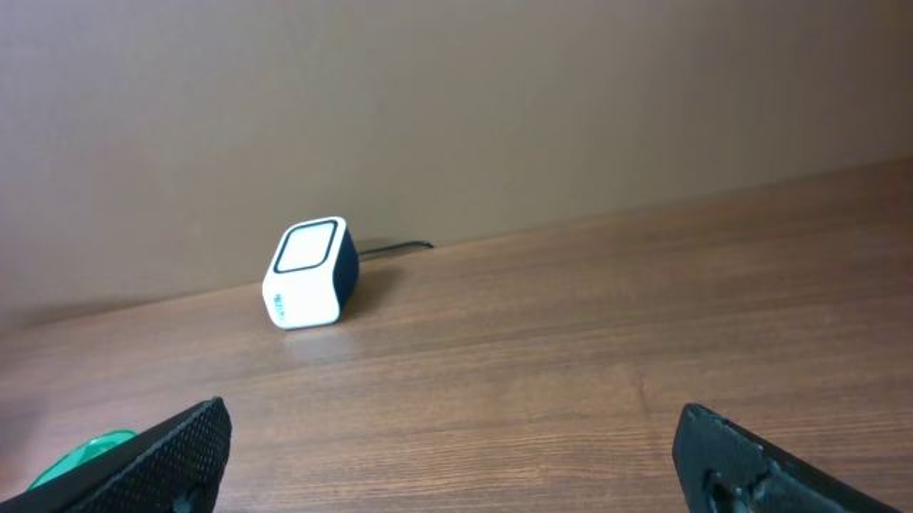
### In this image, is the white barcode scanner seen at column 311, row 275 less than 10 inches from the tips of the fingers?
no

